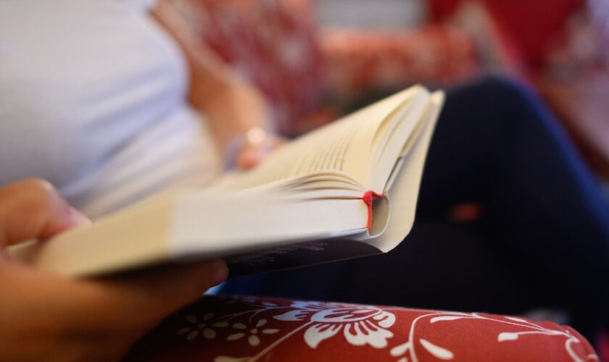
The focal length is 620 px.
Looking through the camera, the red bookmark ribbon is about 35.3 centimetres away.
